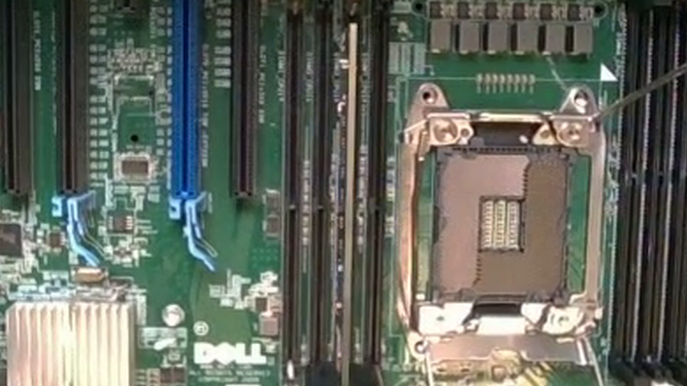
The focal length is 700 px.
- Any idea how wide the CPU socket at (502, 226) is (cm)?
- Approx. 7.7 centimeters.
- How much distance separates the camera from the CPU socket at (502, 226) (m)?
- Approx. 0.257 meters.
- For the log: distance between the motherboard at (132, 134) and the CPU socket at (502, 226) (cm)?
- Approx. 14.0 centimeters.
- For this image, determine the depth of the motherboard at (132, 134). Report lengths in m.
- Approx. 0.252 meters.
